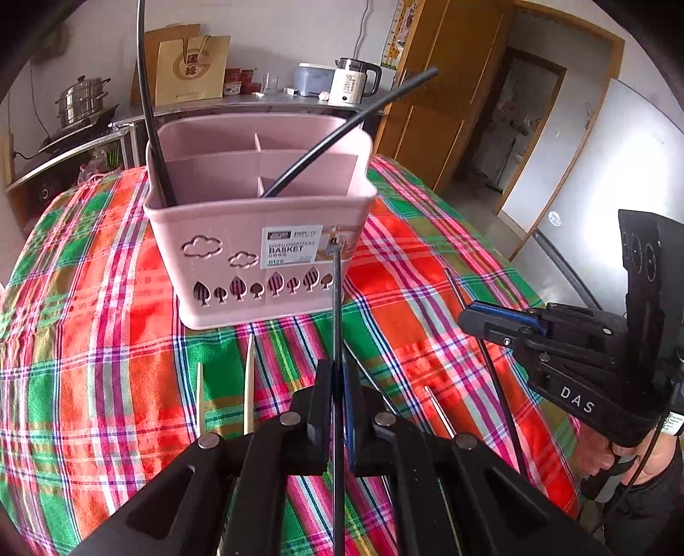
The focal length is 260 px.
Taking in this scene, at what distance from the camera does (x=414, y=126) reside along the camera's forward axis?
3.830 feet

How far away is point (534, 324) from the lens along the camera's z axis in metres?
0.135

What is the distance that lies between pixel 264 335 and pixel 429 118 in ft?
5.007

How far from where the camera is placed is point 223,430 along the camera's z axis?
147 mm

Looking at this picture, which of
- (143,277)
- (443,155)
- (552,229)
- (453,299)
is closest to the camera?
(143,277)

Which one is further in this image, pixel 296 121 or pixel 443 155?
pixel 443 155

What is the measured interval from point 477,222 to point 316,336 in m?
2.450

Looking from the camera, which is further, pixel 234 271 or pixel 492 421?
pixel 492 421

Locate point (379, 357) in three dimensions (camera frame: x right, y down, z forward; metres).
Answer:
(0.033, 0.048, 0.212)

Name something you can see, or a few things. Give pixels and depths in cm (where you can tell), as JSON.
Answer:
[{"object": "black chopstick", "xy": [337, 299]}, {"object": "pink divided chopstick basket", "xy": [256, 239], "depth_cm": 15.3}]

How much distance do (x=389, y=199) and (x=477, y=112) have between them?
1640 millimetres

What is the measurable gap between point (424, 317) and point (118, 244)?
0.351 m

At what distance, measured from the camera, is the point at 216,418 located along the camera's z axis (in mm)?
151

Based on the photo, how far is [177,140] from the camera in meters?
0.144

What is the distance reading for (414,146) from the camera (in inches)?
50.71

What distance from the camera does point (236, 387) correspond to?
0.554 feet

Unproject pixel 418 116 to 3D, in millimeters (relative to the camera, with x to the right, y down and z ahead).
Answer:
(427, -985, 1115)

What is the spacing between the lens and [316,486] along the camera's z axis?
0.452ft
